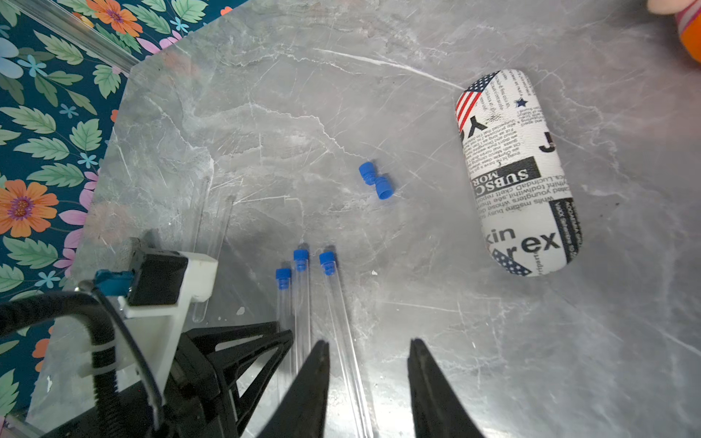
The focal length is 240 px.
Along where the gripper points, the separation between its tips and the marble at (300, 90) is 32.0 centimeters.
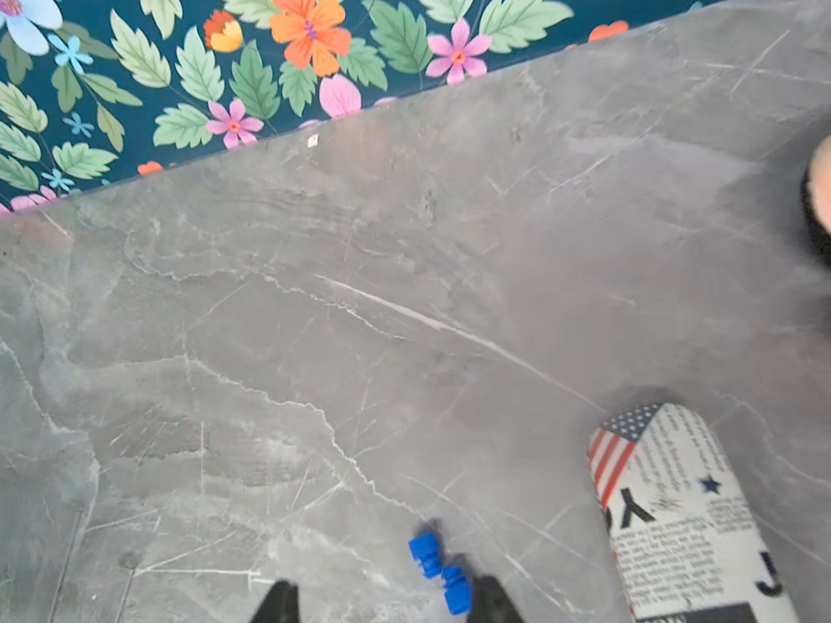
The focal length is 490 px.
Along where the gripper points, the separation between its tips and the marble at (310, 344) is 27.0 centimeters.
